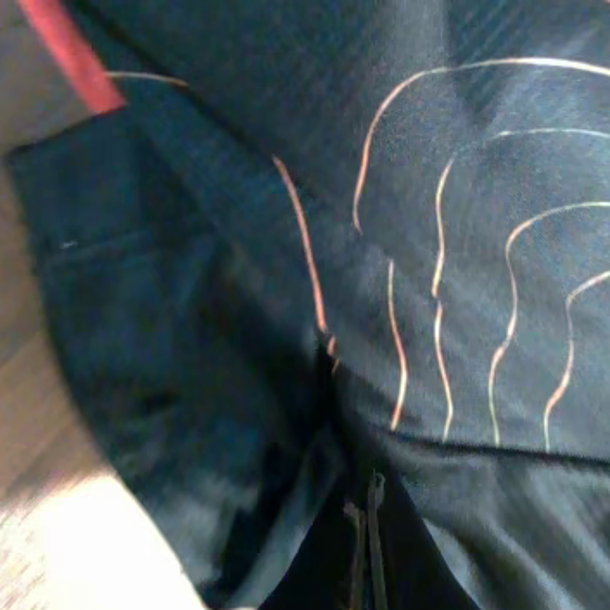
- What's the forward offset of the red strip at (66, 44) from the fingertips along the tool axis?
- 2.0 centimetres
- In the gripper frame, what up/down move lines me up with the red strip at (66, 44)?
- 7.3 centimetres up
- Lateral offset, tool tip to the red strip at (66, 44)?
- 4.4 centimetres to the left
